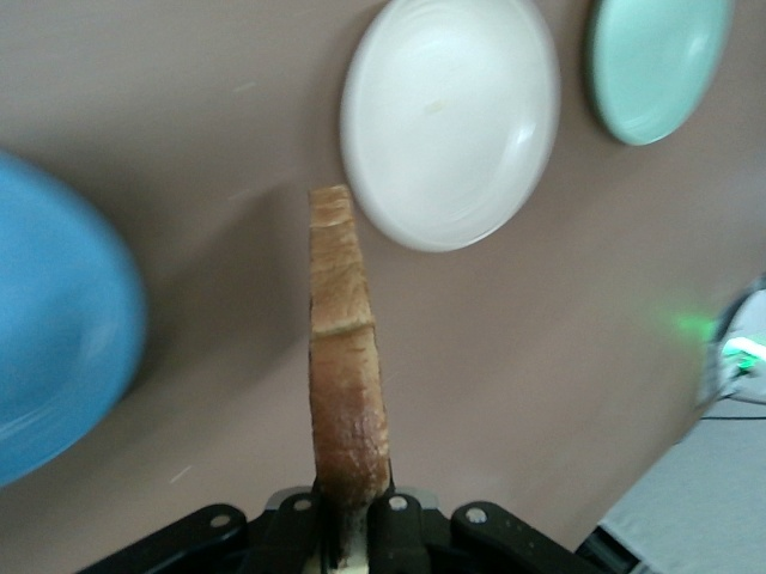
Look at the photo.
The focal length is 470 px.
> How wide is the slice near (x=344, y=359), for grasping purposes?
1.8 centimetres
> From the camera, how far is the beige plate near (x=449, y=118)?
36.7 centimetres
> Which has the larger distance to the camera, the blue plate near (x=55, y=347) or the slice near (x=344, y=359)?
the blue plate
